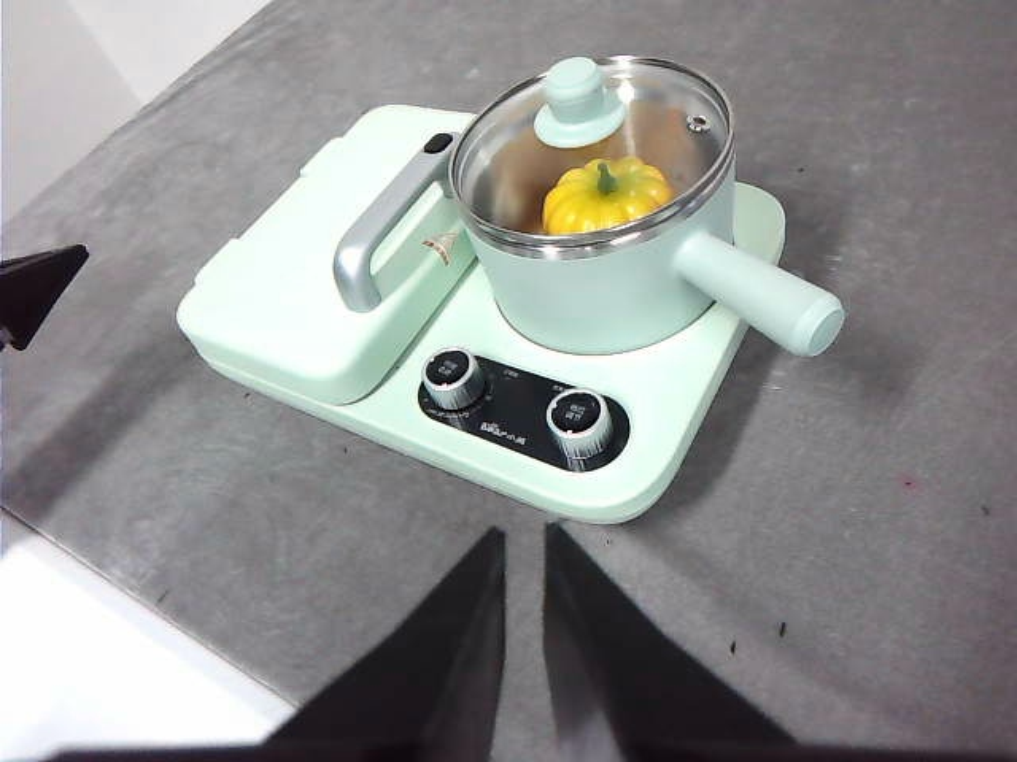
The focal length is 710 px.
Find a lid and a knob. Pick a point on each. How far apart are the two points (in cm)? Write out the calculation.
Lid: pixel (606, 110), depth ≈ 36.8 cm
Knob: pixel (577, 413), depth ≈ 37.7 cm
Offset across the image ≈ 15.7 cm
Depth offset = 37.7 - 36.8 = 0.9 cm
Straight-line distance = √(offset across the image² + depth offset²) = √(15.7² + 0.9²) = 15.7 cm
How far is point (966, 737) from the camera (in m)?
0.312
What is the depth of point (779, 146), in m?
0.570
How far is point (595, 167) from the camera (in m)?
0.437
